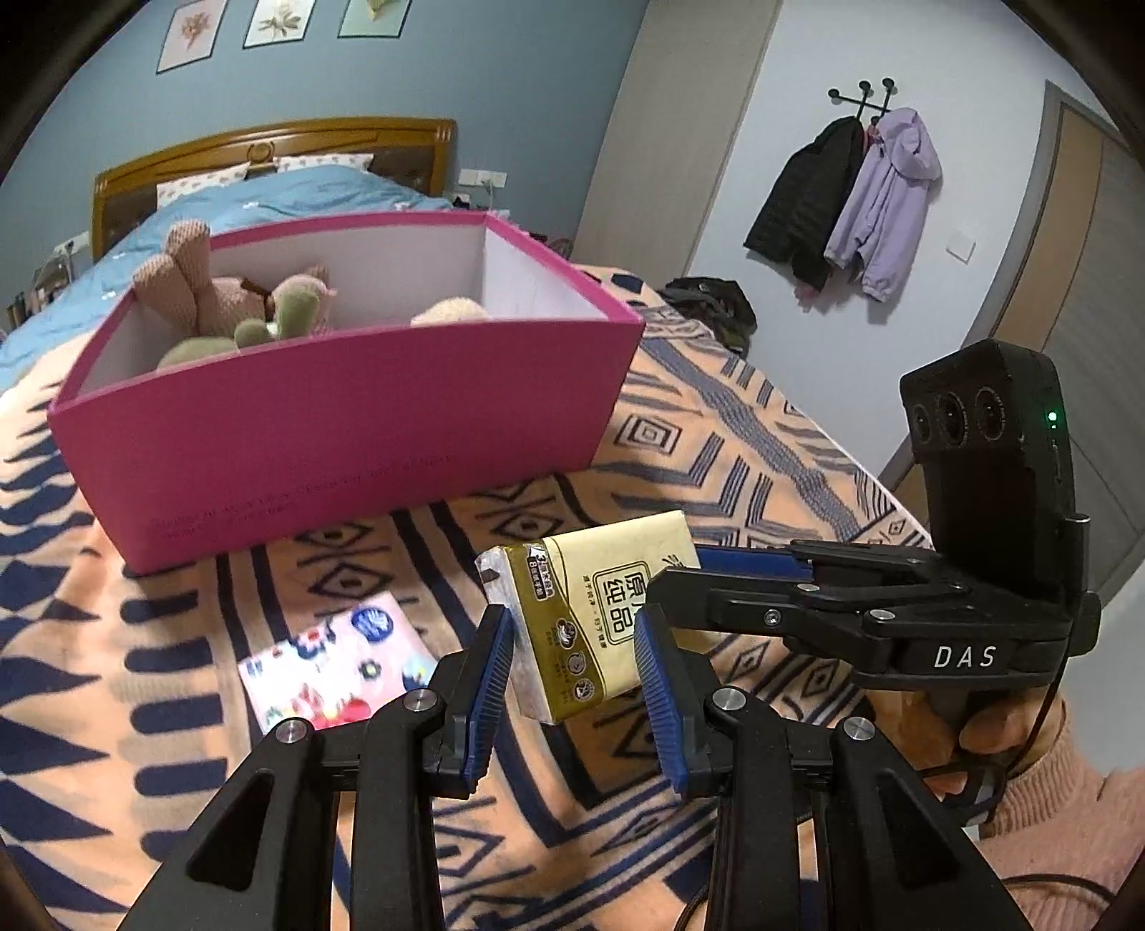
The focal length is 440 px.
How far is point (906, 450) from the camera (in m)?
1.144
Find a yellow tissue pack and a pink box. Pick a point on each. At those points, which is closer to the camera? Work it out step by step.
Yellow tissue pack: at (574, 589), depth ≈ 11.7 cm
Pink box: at (379, 415), depth ≈ 17.3 cm
Compare the depths: 11.7 < 17.3
Closer to the camera: yellow tissue pack
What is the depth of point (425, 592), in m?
0.194
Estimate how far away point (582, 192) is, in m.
2.035
